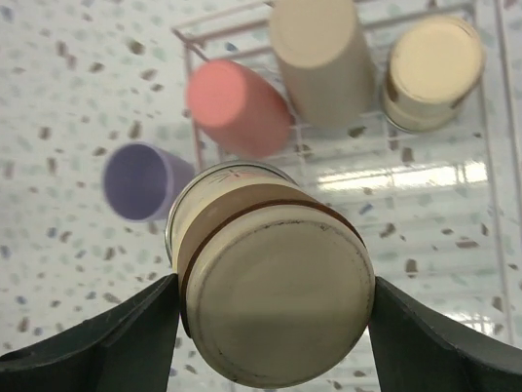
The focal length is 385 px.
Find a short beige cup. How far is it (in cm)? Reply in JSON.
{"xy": [435, 62], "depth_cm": 27.5}
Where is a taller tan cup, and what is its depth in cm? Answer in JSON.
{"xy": [316, 51], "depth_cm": 25.3}
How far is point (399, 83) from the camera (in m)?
0.284
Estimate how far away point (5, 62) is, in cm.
52.2
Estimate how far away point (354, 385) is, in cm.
43.7
